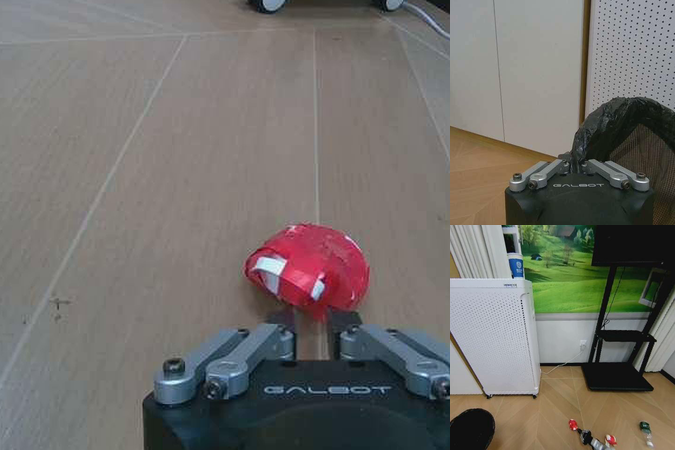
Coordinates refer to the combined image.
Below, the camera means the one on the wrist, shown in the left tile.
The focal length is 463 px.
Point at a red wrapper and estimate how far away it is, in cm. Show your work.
Pixel: (310, 265)
Opposite edges: (266, 241), (363, 295)
Span in the image = sqrt((363 - 266)**2 + (295 - 241)**2) = 111 px
True span ~ 6.1 cm
Distance = focal length * true span / span in the image = 463 * 6.1 / 111 = 25.4 cm
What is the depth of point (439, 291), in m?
0.310
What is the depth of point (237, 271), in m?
0.271
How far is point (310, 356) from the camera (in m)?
0.242
